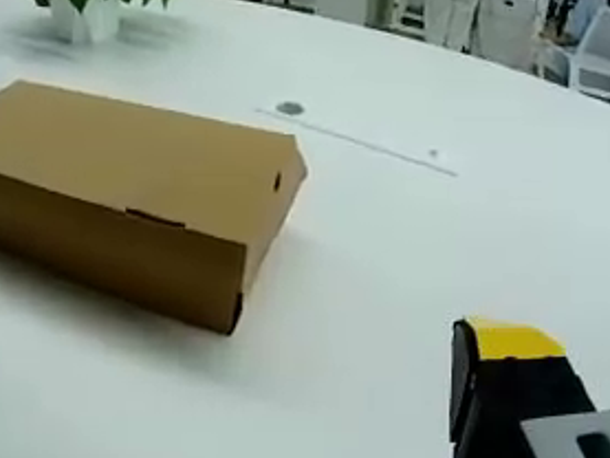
How far apart, point to point, are the surface at (x=529, y=311) and the surface at (x=31, y=287)? (in mm)
Approx. 433 millimeters.
Compute the depth of the surface at (x=529, y=311) in camera coordinates. (in mm)
Approx. 400 millimeters.
Would the surface at (x=516, y=390) be more than 50 millimeters from the camera in this shot?
Yes.
Is the surface at (x=170, y=115) nearer to the camera than the surface at (x=20, y=236), or the other way round?
The surface at (x=20, y=236).
I'd like the distance from the camera to the surface at (x=445, y=36). (in mm)
Approx. 2622 millimeters.
Given the surface at (x=31, y=287) and the surface at (x=505, y=269), return the one closer to the camera.
The surface at (x=31, y=287).
